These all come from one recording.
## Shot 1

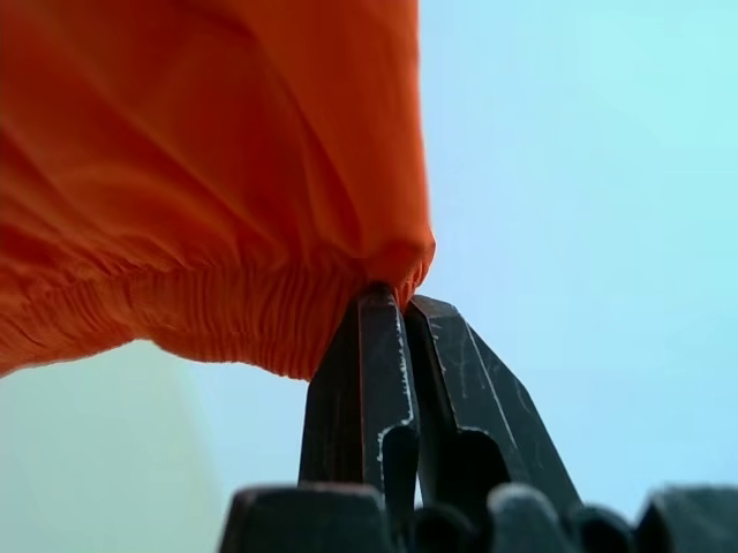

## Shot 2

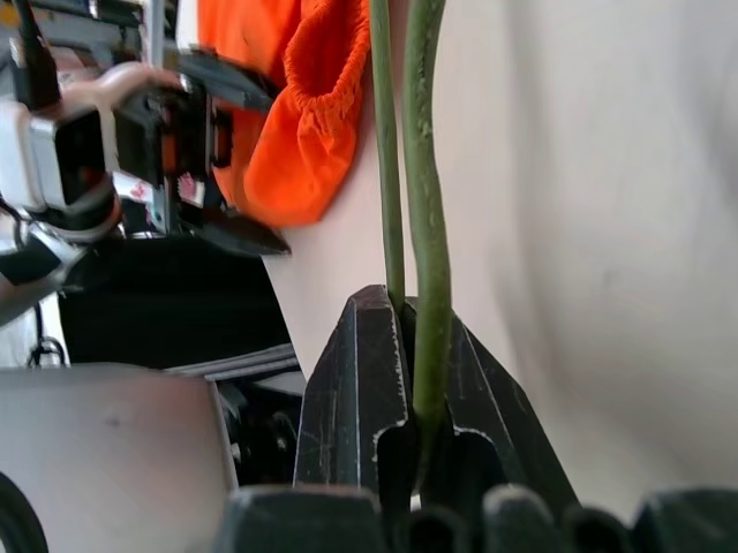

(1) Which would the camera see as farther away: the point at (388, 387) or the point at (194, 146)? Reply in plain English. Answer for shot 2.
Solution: The more distant is the point at (194, 146).
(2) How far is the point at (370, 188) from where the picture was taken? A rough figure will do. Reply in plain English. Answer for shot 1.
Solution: Estimated at 9 cm.
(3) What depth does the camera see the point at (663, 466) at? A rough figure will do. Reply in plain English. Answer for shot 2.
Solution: The point at (663, 466) sits about 10 cm away.
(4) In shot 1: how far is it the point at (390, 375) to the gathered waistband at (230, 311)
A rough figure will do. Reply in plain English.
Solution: I get 6 cm.
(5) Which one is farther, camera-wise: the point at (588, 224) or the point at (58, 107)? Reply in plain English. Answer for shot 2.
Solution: The point at (58, 107) is further.
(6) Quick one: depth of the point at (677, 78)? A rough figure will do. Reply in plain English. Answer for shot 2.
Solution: 9 cm or so.
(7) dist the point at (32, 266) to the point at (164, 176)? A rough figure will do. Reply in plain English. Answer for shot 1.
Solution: It comes to 5 cm.
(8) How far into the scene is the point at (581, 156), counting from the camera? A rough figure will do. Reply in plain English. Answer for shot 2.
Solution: Approximately 11 cm.
